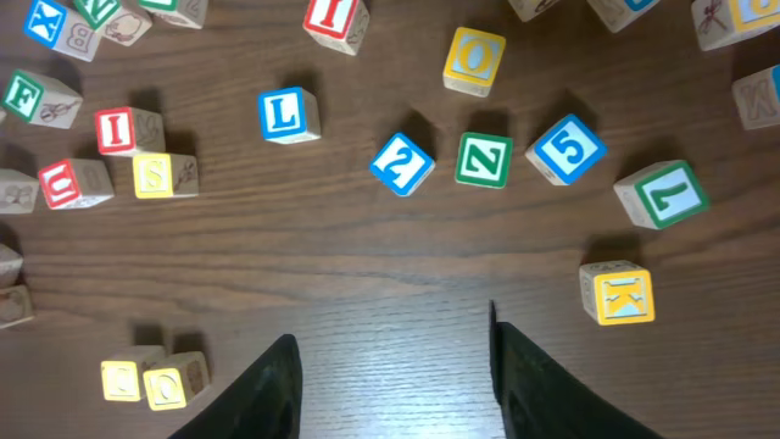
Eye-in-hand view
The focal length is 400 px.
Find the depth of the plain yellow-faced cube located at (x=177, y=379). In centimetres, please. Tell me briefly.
Roughly 28.2 cm from the viewpoint.
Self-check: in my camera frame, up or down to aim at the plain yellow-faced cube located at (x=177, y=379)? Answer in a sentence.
That's a move down.
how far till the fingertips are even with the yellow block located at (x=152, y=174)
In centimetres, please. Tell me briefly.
18.8 cm or so.
